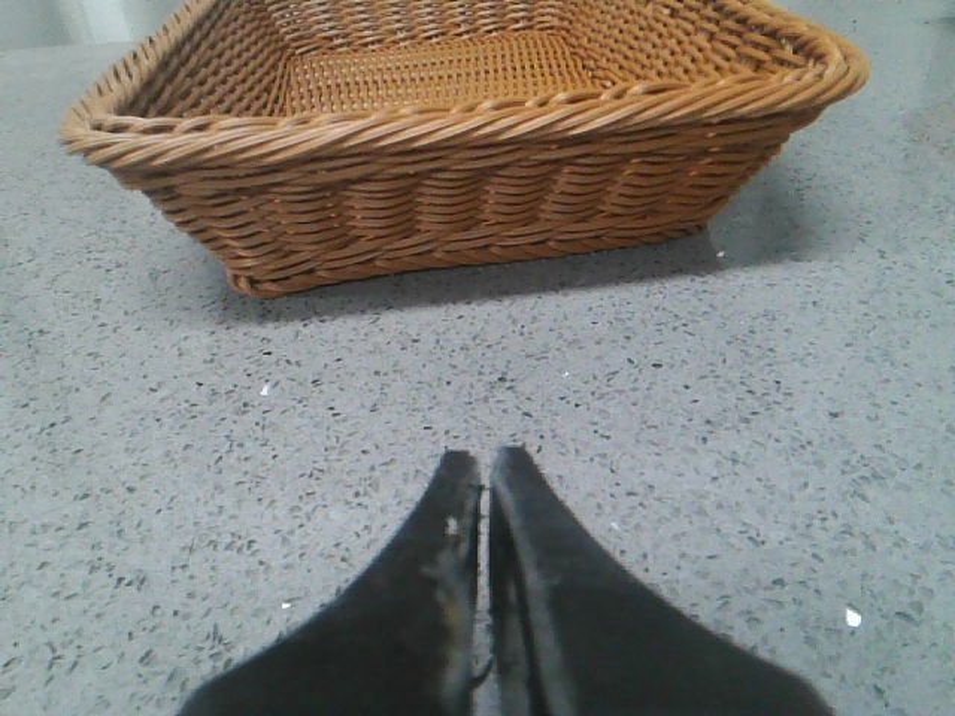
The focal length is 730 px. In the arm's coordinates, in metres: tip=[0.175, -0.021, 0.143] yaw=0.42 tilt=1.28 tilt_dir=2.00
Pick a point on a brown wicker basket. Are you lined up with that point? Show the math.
Brown wicker basket: pixel (446, 179)
Spot straight below the gripper: (478, 677)
Error right in the picture ≈ -0.008 m
Error up in the picture ≈ 0.126 m
Picture right, in the arm's axes = (cos(yaw), sin(yaw)) = (cos(0.42), sin(0.42)) = (0.913, 0.408)
Picture up, in the arm's axes = (-sin(yaw), cos(yaw)) = (-0.408, 0.913)
Move = error right × picture right + error up × picture up = -0.008 × (0.913, 0.408) + 0.126 × (-0.408, 0.913) = (-0.059, 0.112) m
New position = tip + move = (0.175, -0.021) + (-0.059, 0.112) = (0.116, 0.091) m
Length of the move = √((-0.059)² + 0.112²) = 0.127 m
Lined up (within 0.02 m)? 0.127 ≥ 0.02, so no
